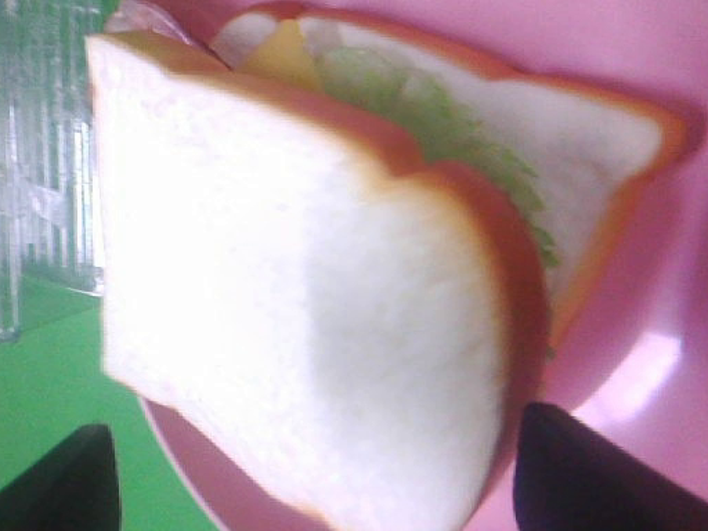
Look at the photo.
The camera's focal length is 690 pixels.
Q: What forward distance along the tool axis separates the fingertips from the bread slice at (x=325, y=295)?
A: Close to 3.5 cm.
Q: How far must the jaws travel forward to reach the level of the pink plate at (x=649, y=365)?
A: 3.8 cm or so.
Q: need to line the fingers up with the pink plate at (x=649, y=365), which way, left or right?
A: For the pink plate at (x=649, y=365), it's right.
